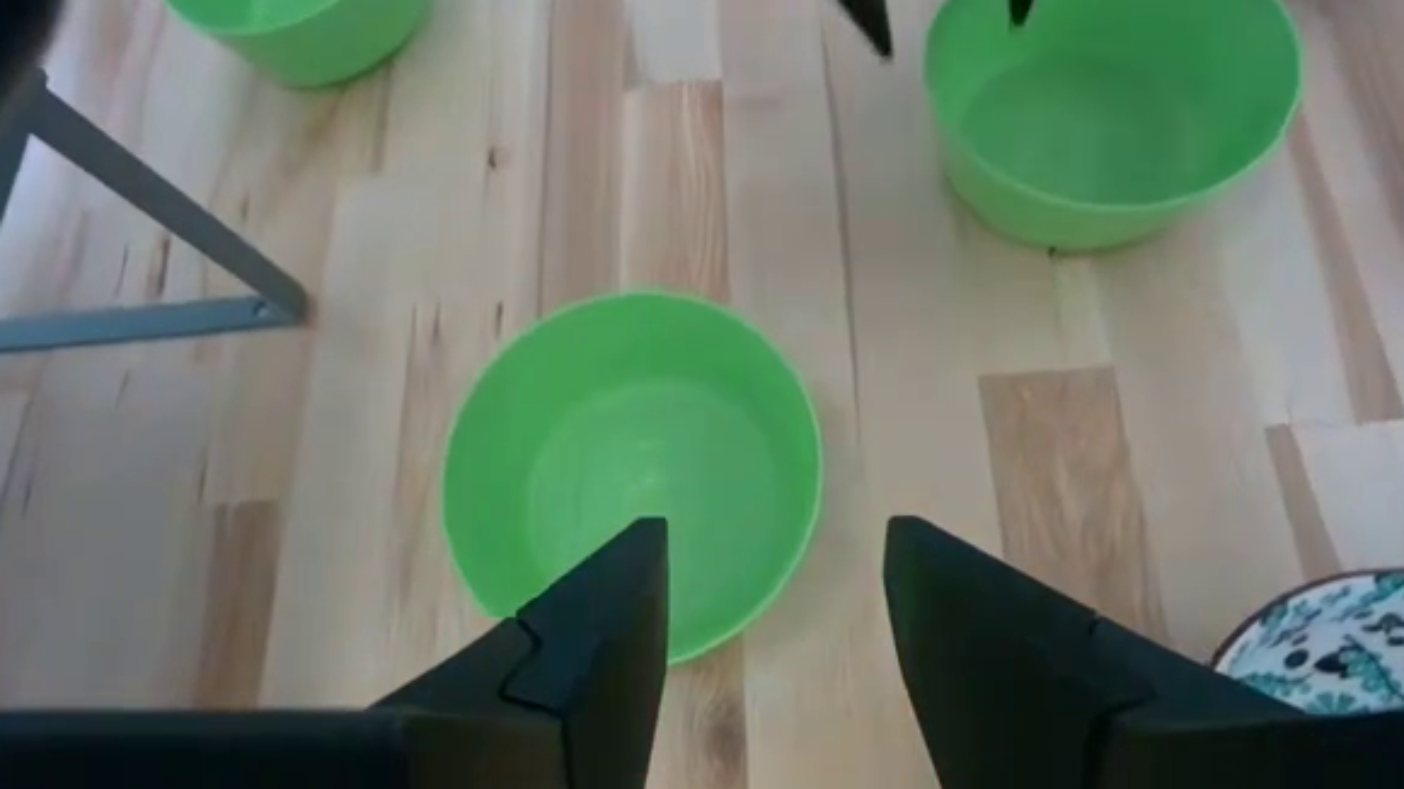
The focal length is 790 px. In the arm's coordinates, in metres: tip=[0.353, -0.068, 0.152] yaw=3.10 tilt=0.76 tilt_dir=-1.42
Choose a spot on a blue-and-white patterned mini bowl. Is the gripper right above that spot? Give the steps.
Blue-and-white patterned mini bowl: pixel (1359, 644)
Spot straight below the gripper: (833, 665)
Offset right in the picture ≈ 0.143 m
Offset up in the picture ≈ -0.001 m
Picture right, in the arm's axes = (cos(yaw), sin(yaw)) = (cos(3.10), sin(3.10)) = (-0.999, 0.042)
Picture up, in the arm's axes = (-sin(yaw), cos(yaw)) = (-0.042, -0.999)
Move = offset right · picture right + offset up · picture up = 0.143 · (-0.999, 0.042) + (-0.001) · (-0.042, -0.999) = (-0.143, 0.007) m
New position = tip + move = (0.353, -0.068) + (-0.143, 0.007) = (0.210, -0.061) m
Length of the move = √((-0.143)² + 0.007²) = 0.143 m
Lined up (within 0.02 m)? 0.143 ≥ 0.02, so no
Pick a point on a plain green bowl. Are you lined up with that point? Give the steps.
Plain green bowl: pixel (1117, 102)
Spot straight below the gripper: (833, 665)
Offset right in the picture ≈ 0.125 m
Offset up in the picture ≈ 0.207 m
Picture right, in the arm's axes = (cos(yaw), sin(yaw)) = (cos(3.10), sin(3.10)) = (-0.999, 0.042)
Picture up, in the arm's axes = (-sin(yaw), cos(yaw)) = (-0.042, -0.999)
Move = offset right · picture right + offset up · picture up = 0.125 · (-0.999, 0.042) + 0.207 · (-0.042, -0.999) = (-0.134, -0.202) m
New position = tip + move = (0.353, -0.068) + (-0.134, -0.202) = (0.219, -0.270) m
Length of the move = √((-0.134)² + (-0.202)²) = 0.242 m
Lined up (within 0.02 m)? 0.242 ≥ 0.02, so no
